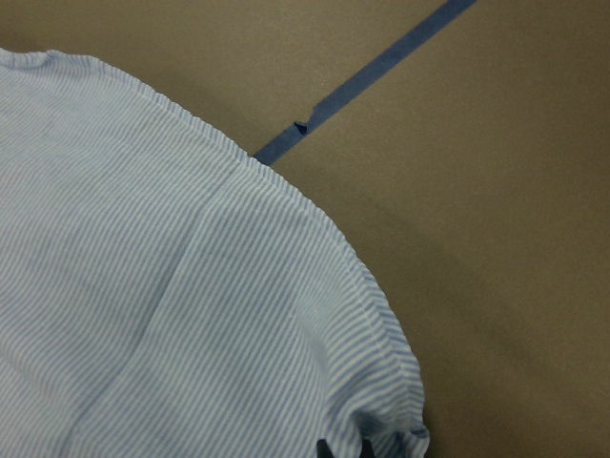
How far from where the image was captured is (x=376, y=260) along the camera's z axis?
0.183 m

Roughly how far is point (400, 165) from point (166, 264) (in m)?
0.109

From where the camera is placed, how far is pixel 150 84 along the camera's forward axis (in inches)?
9.36

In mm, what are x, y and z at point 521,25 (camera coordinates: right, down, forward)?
(99, -93, 202)

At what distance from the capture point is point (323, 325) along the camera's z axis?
17.4cm

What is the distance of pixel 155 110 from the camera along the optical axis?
0.690 feet

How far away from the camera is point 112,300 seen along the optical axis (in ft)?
0.607

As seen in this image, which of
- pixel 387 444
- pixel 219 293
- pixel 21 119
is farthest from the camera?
pixel 21 119

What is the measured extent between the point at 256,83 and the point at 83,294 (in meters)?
0.127

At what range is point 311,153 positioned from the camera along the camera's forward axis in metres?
0.202

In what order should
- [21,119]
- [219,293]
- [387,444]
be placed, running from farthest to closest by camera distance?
[21,119]
[219,293]
[387,444]

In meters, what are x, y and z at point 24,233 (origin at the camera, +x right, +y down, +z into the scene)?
(-0.126, 0.003, 0.197)

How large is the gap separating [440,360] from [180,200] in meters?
0.124

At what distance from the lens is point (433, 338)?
0.170 m

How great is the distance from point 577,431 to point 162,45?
10.27 inches

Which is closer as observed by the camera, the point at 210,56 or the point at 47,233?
the point at 47,233

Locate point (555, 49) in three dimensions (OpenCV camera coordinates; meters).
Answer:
(0.110, -0.079, 0.195)

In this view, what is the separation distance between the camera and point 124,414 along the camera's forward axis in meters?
0.172

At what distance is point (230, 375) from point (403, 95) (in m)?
0.143

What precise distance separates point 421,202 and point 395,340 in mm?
59

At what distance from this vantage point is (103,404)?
17.4cm

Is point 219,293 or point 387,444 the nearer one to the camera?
point 387,444
